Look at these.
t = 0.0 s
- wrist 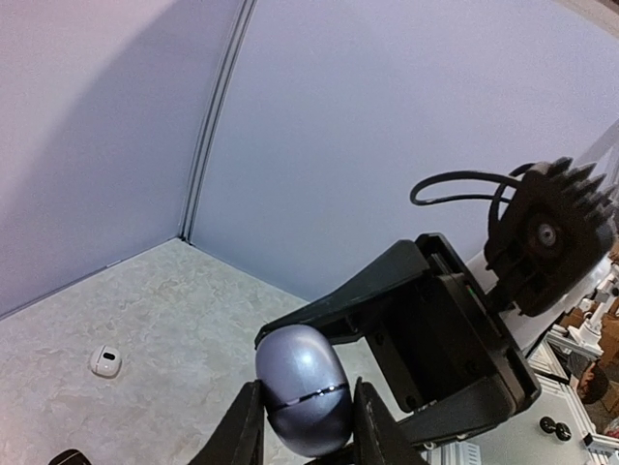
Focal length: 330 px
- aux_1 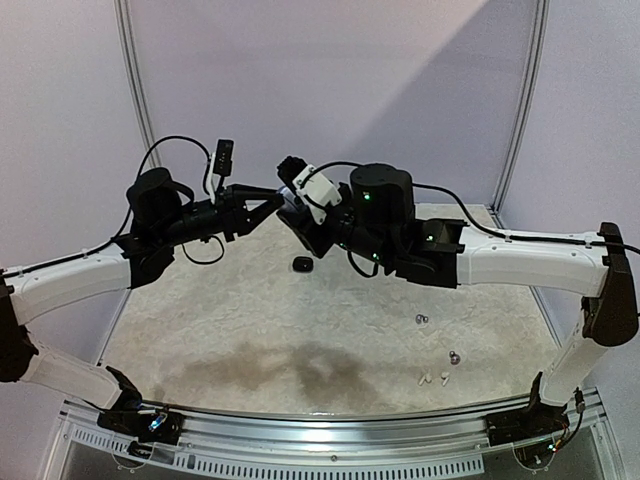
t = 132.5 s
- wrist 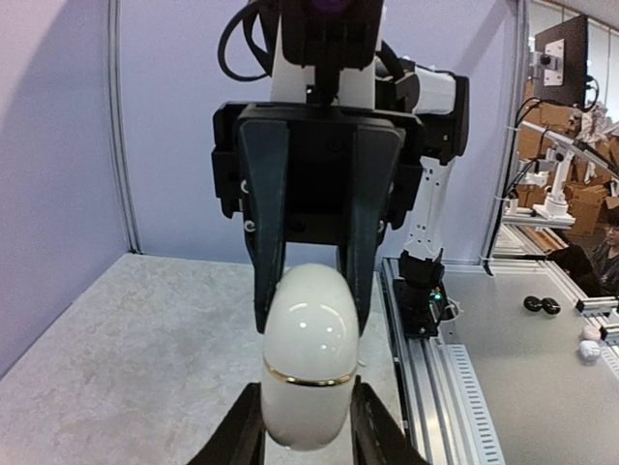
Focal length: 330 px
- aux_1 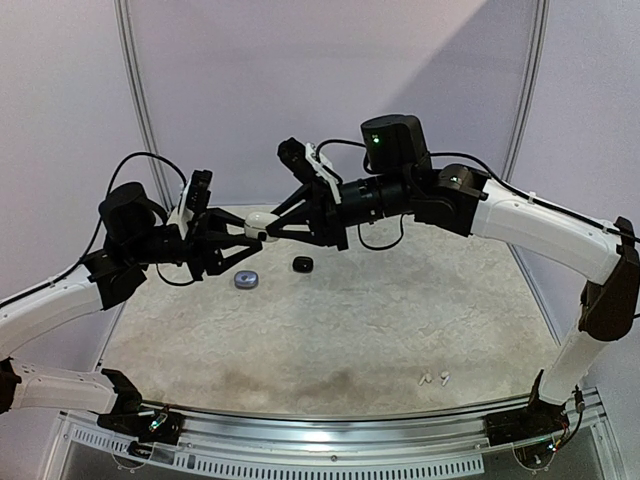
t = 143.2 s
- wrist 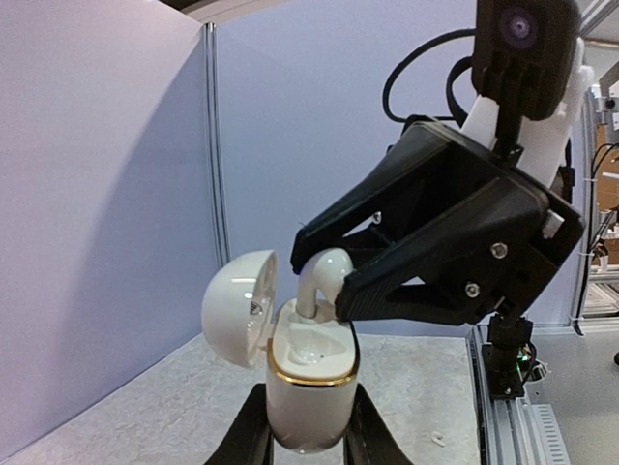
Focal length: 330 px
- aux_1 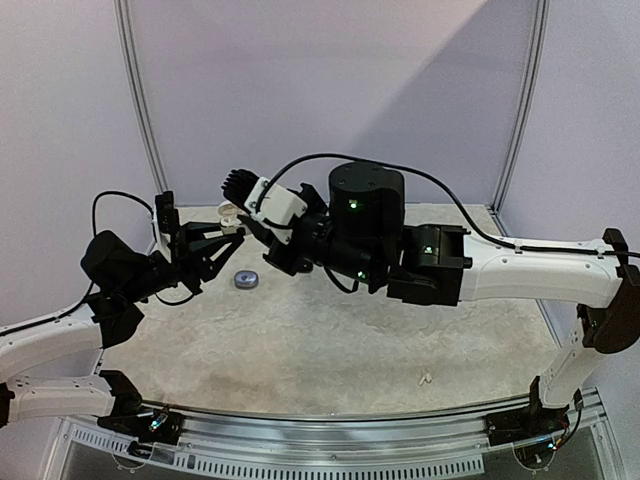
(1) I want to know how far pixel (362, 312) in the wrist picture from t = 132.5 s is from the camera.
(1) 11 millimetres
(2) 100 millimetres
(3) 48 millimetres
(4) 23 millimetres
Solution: (2) 100 millimetres
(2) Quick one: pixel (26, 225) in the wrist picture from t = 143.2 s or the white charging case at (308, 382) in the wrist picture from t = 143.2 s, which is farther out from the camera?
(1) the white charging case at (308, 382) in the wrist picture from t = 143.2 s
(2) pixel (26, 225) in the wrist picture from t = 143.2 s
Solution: (2) pixel (26, 225) in the wrist picture from t = 143.2 s
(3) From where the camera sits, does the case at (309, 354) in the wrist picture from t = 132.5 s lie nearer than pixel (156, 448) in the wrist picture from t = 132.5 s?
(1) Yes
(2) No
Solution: (1) Yes
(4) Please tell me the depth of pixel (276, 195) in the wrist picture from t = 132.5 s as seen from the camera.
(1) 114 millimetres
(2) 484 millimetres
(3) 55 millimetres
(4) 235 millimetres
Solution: (1) 114 millimetres
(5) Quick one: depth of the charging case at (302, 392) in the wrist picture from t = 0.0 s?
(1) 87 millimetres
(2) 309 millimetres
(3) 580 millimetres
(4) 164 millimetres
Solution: (1) 87 millimetres
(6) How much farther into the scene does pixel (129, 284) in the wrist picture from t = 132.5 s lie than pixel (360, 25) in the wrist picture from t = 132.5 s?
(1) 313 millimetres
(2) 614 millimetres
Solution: (2) 614 millimetres
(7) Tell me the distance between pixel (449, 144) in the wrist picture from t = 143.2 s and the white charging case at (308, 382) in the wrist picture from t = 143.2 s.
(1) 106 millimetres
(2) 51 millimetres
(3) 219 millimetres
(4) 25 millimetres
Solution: (1) 106 millimetres
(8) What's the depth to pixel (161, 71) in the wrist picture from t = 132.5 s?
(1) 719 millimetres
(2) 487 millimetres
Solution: (1) 719 millimetres
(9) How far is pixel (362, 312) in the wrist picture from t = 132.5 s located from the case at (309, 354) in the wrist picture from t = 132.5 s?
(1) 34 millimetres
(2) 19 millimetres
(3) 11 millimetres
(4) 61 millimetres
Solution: (1) 34 millimetres
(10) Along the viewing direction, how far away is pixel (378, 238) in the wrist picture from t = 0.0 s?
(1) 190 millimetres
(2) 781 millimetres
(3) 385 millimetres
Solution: (2) 781 millimetres
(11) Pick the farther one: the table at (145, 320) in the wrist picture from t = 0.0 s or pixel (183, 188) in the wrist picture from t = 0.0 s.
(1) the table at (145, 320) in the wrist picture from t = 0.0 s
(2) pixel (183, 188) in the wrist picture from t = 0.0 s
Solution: (2) pixel (183, 188) in the wrist picture from t = 0.0 s
